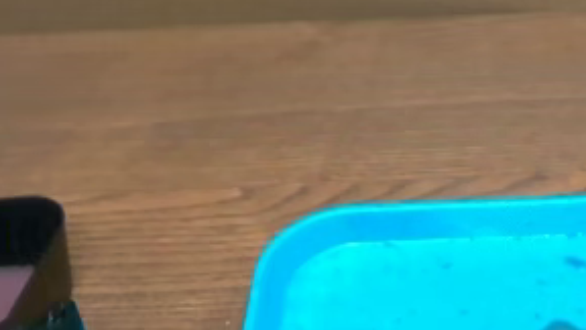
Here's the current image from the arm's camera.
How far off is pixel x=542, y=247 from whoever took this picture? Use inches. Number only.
13.1

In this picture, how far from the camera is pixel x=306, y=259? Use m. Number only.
0.345

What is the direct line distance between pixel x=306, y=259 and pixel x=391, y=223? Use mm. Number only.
48

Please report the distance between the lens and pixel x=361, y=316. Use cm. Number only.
31.3

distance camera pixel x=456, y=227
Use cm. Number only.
34.5

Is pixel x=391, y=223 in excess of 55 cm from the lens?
no

